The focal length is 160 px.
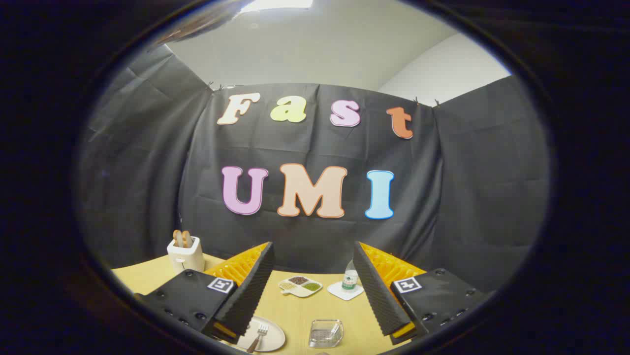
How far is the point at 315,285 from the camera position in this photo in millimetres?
602

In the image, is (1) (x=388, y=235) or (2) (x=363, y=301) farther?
(1) (x=388, y=235)

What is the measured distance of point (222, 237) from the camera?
0.819m

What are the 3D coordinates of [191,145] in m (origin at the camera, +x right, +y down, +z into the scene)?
(-0.938, -0.328, 0.888)

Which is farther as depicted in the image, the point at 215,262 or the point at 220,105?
the point at 220,105

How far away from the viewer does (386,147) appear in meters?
0.932

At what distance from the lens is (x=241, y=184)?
0.872 m

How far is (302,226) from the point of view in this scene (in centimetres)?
85.1

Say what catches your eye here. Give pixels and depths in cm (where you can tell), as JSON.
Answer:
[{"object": "white toaster", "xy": [185, 252]}, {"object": "wire cutlery holder", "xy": [325, 334]}, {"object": "white plate", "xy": [272, 338]}, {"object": "divided white dish", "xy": [300, 286], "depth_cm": 58.3}, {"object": "small bottle", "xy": [350, 278], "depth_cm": 51.9}, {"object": "wooden table", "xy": [300, 308]}]

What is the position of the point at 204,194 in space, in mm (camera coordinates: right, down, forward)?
(-725, 78, 847)

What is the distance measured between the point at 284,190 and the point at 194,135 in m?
0.879

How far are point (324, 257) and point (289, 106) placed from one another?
111.7 centimetres

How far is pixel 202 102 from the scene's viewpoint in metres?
0.929

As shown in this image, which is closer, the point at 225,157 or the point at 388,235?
the point at 388,235

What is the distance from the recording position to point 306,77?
152.7 cm

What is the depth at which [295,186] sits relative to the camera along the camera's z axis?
0.882 metres

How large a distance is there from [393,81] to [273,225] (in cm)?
208.7

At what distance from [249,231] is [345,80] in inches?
80.59
